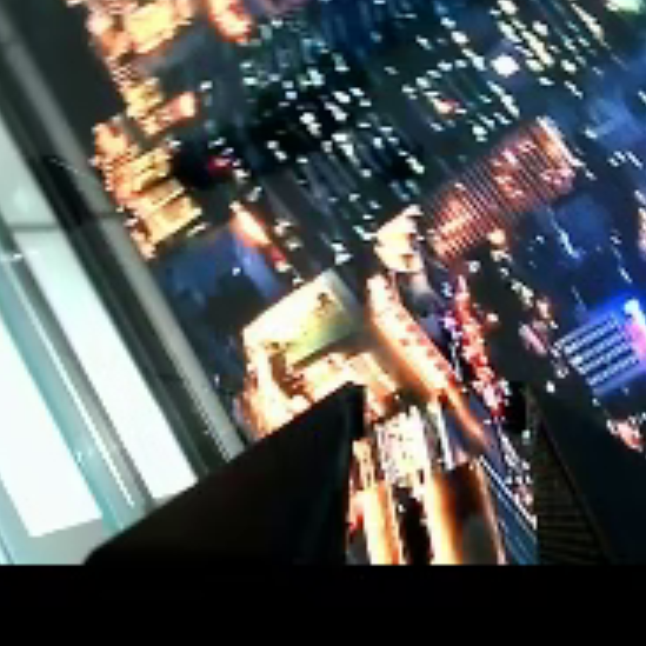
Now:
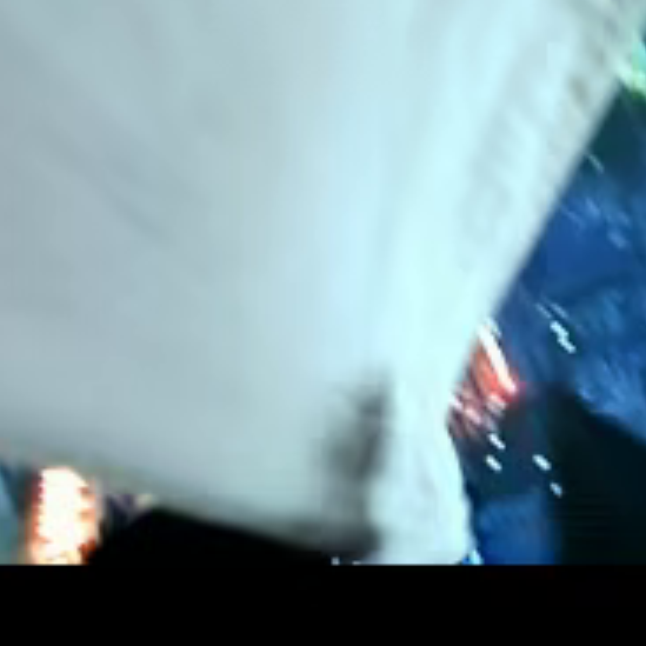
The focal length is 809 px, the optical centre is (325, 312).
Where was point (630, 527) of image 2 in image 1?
on the gripper
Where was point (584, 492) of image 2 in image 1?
on the gripper
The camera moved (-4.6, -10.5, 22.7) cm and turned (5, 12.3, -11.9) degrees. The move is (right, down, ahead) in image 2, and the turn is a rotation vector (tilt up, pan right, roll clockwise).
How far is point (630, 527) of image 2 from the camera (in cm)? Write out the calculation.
Same point in image 1: it moves with the camera, so can't triangulate
Depth by eye ~ 10.5 cm
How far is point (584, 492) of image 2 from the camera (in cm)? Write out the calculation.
Same point in image 1: it moves with the camera, so can't triangulate
Depth by eye ~ 11.6 cm
